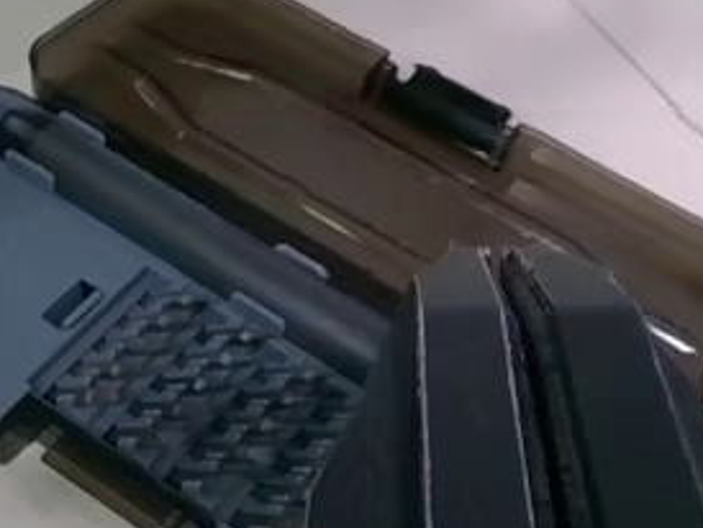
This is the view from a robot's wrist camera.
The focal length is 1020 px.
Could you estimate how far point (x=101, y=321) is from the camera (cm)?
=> 22.5cm
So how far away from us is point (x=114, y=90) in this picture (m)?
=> 0.272m
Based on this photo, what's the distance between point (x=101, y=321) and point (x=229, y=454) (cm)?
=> 4.3cm
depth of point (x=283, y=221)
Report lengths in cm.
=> 25.8cm
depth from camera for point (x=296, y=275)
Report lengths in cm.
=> 24.2cm
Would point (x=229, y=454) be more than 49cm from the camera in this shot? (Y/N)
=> N
